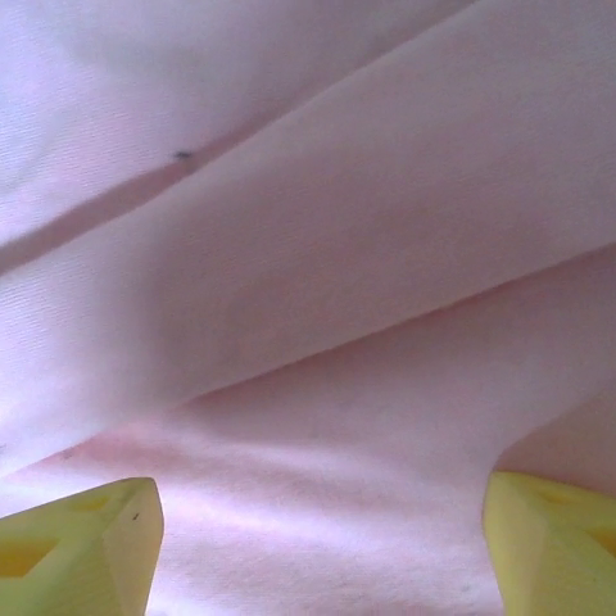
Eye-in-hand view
1. Determine the displacement, expressed in the gripper frame, that brings the fingertips to the pink cloth at pixel <425, 266>. I need it in cm. Digits only. Count right and down and forward as positive.
(1.8, -4.1, 1.5)
